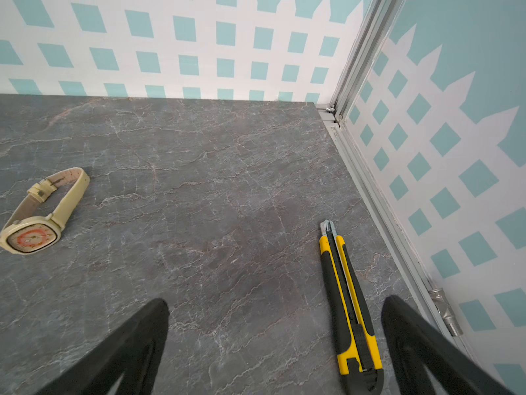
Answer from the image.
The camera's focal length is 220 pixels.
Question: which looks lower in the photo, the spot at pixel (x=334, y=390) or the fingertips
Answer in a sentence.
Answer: The spot at pixel (x=334, y=390) is lower in the photo.

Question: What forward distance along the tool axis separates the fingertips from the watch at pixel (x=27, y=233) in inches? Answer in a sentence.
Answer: The watch at pixel (x=27, y=233) is 3.9 in ahead.

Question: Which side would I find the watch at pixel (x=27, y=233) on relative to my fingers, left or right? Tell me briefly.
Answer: Going by the photo, left.

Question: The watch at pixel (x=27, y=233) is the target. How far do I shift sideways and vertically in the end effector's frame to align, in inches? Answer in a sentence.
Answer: Shift 8.8 in left and 1.3 in down.

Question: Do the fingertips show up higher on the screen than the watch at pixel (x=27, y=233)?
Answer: No.

